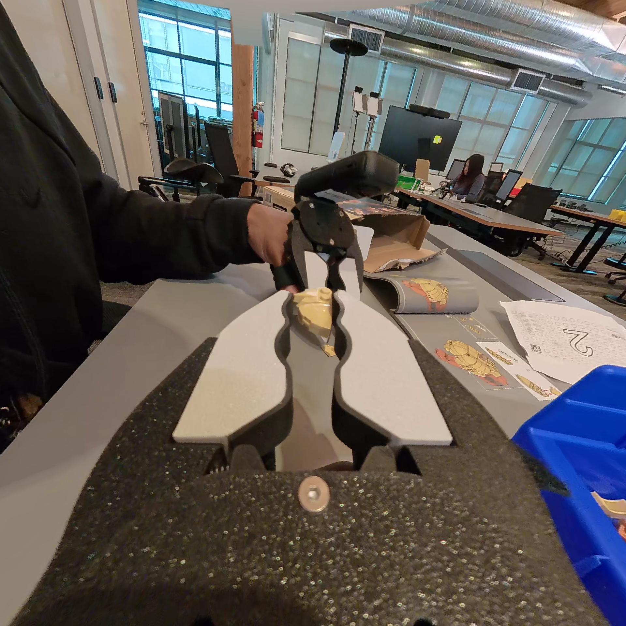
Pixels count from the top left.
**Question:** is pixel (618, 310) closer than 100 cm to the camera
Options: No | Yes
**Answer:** No

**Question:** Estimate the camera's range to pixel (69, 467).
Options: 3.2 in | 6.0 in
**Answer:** 6.0 in

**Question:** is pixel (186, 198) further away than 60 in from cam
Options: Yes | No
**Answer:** Yes

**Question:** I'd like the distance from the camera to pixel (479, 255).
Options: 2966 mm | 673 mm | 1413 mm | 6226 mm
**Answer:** 673 mm

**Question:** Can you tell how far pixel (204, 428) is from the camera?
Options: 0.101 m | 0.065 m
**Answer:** 0.065 m

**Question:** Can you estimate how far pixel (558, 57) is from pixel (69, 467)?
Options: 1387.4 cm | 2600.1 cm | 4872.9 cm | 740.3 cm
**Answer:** 740.3 cm

